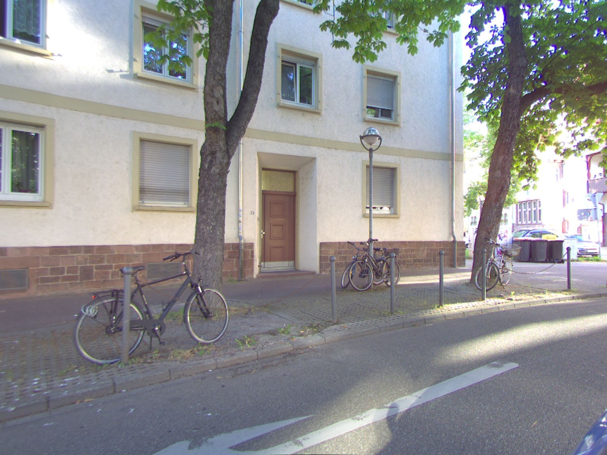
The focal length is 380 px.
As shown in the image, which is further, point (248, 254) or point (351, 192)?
point (351, 192)

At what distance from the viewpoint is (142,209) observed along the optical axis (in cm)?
894

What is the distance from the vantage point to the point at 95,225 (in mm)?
8408

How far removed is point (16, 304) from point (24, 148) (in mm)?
3246

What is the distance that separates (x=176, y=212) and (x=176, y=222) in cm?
24

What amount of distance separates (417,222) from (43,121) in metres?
10.7

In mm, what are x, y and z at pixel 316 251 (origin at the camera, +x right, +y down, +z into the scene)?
(406, 703, 11356)

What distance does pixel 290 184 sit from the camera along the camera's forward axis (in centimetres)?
1244

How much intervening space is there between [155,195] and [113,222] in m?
1.14

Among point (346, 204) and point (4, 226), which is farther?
point (346, 204)

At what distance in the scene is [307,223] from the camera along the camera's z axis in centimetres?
1158

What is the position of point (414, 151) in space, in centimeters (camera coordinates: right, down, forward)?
(381, -252, 1279)

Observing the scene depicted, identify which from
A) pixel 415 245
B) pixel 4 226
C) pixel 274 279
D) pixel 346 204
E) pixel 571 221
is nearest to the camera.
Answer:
pixel 4 226

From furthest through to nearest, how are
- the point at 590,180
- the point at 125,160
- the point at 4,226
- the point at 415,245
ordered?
the point at 590,180
the point at 415,245
the point at 125,160
the point at 4,226

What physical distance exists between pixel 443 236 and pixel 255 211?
6.89 m

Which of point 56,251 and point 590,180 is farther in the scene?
point 590,180

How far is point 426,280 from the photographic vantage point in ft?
34.0

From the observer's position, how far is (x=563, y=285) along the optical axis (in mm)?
9349

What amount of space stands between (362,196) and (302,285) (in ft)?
13.6

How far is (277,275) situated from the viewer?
35.2 ft

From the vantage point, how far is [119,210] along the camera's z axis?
8686 mm

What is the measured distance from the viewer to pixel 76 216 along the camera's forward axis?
8.20 metres

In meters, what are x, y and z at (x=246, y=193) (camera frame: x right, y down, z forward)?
(-1.54, -0.88, 10.35)
